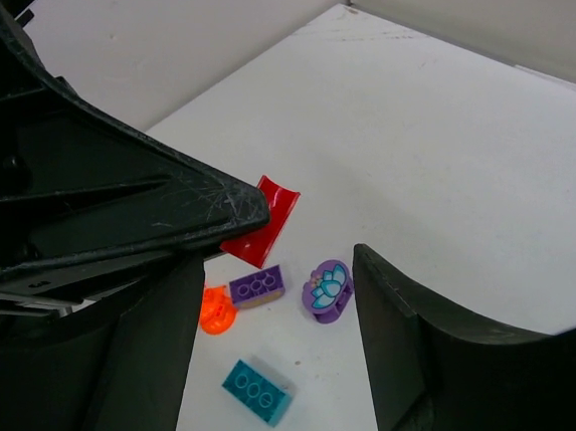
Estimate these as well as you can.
Operator: Which is nearer to bumping into the top border of the picture: the purple brick at pixel [260, 287] or the small teal brick at pixel [244, 383]?
Robot: the purple brick
Operator: If the image is read out row by row starting from the top, is the purple brick at pixel [260, 287] reached after the small teal brick at pixel [244, 383]?
Robot: no
